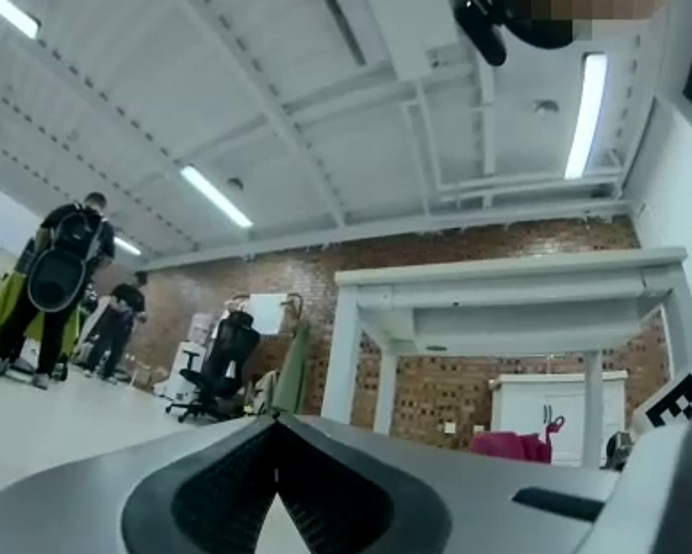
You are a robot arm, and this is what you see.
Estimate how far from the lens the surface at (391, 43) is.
157.9 cm from the camera.
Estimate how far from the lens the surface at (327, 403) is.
54.9 cm from the camera.
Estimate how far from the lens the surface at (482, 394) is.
231.5 cm from the camera.
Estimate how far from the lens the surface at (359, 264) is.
336.3 cm from the camera.
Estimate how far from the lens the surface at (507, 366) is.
235.3 cm from the camera.
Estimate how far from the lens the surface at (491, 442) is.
20.2 cm from the camera.
